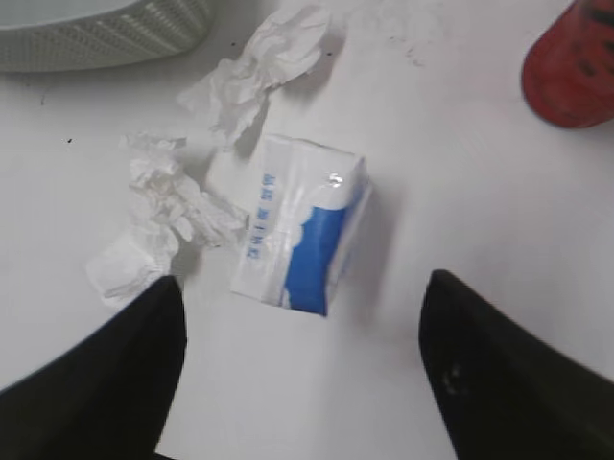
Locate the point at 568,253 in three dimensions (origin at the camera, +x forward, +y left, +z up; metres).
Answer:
(0.254, -0.139, -0.022)

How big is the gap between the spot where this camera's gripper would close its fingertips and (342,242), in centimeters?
6.3

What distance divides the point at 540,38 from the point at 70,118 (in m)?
0.274

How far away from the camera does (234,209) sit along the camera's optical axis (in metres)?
0.280

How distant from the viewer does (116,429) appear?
8.1cm

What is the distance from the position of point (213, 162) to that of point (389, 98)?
111 millimetres

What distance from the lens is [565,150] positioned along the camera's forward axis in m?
0.254

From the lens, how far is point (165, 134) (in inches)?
11.45

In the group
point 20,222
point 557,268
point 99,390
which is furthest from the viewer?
point 20,222

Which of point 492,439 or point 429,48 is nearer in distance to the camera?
point 492,439

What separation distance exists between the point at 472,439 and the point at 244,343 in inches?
8.10

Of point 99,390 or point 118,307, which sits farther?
point 118,307

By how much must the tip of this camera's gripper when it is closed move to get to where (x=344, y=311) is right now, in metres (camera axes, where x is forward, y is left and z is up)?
(0.152, -0.022, -0.032)

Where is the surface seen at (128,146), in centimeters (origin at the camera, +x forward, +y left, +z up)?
(26.7, 10.2, 3.8)

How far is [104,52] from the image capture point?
9.33 inches

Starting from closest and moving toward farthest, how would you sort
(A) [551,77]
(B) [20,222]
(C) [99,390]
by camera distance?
(C) [99,390], (A) [551,77], (B) [20,222]

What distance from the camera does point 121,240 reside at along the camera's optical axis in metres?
0.290

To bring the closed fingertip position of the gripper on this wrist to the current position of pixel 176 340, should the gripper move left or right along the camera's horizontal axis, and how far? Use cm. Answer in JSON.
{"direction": "left", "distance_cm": 3.1}

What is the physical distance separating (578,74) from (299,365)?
0.205 meters

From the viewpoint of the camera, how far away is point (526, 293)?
10.14 inches

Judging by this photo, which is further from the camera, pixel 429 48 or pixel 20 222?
pixel 20 222

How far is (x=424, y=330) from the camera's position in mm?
118

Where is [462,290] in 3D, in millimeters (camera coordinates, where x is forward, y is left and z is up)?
(107, -35, -18)

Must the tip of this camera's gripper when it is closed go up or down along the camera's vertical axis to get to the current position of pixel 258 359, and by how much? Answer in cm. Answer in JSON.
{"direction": "down", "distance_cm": 6.2}

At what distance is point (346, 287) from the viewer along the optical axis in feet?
0.893

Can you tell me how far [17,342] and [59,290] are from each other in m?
0.046

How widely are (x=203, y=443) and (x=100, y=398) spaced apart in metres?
0.243
